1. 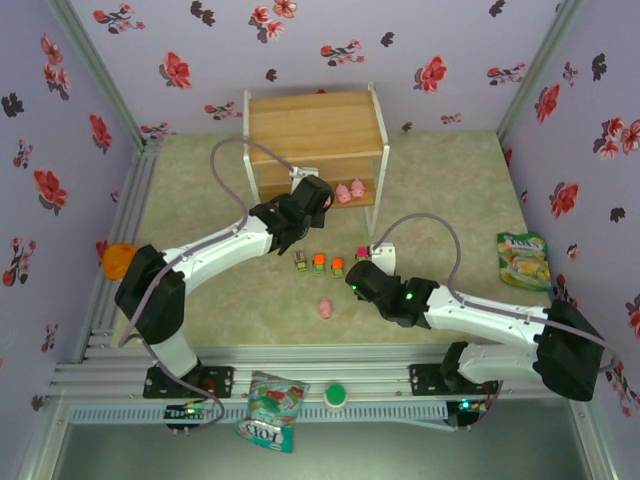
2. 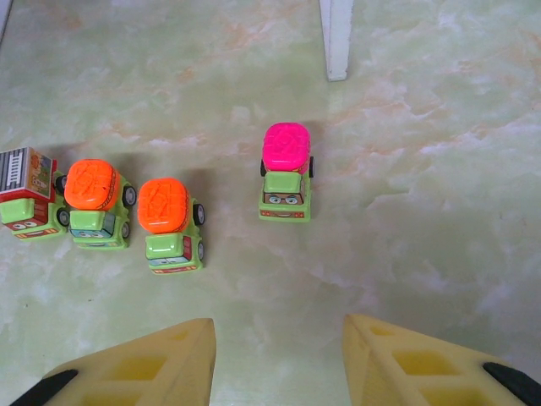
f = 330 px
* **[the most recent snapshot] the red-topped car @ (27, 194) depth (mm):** 191
